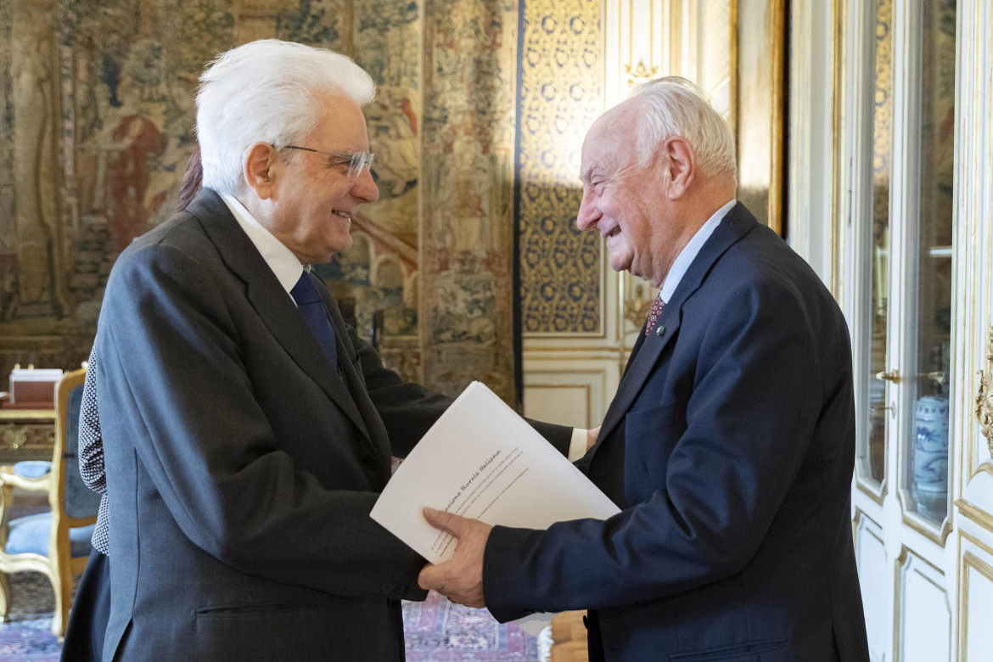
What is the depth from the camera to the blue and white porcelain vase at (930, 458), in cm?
285.7
